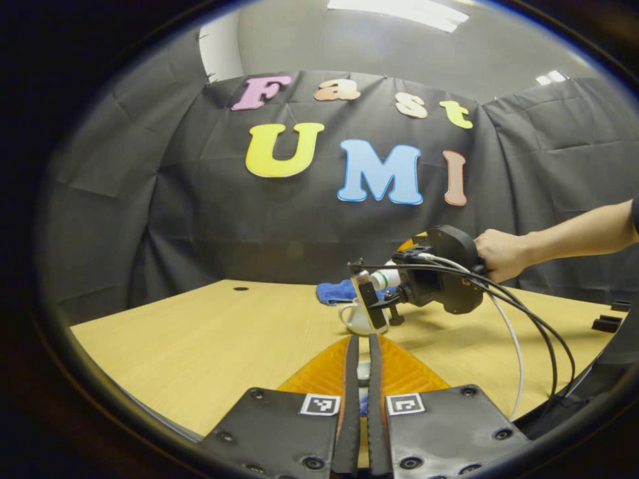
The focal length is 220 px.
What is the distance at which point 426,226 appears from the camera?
2.807 feet

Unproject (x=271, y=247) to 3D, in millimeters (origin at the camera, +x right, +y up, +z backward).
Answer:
(-199, -35, -879)

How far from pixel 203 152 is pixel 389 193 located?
927 millimetres

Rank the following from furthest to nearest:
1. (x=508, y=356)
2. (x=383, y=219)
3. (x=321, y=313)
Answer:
1. (x=383, y=219)
2. (x=321, y=313)
3. (x=508, y=356)

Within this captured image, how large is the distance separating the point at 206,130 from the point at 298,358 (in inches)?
46.38

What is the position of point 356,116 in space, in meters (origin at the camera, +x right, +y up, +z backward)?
(0.143, 0.680, -0.876)

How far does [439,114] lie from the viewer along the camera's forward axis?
2.865 feet

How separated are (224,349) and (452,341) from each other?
413 mm

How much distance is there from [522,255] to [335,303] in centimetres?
50.5

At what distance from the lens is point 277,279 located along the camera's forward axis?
89.1 cm

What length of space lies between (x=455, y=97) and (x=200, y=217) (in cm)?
167.5

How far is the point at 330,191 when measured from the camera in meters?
0.869

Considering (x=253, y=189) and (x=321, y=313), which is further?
(x=253, y=189)

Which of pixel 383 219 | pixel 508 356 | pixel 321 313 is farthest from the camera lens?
pixel 383 219

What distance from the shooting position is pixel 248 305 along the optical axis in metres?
0.571

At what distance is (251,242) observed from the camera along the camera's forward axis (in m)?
0.878

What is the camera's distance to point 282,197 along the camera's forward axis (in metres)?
0.870

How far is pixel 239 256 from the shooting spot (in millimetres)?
883

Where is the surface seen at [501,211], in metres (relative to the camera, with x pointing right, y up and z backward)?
(0.896, 0.170, -0.781)

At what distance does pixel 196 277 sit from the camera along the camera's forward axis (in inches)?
34.60

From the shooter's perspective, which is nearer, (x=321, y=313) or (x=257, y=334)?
(x=257, y=334)

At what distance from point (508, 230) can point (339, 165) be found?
90.8 centimetres

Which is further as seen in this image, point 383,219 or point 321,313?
point 383,219
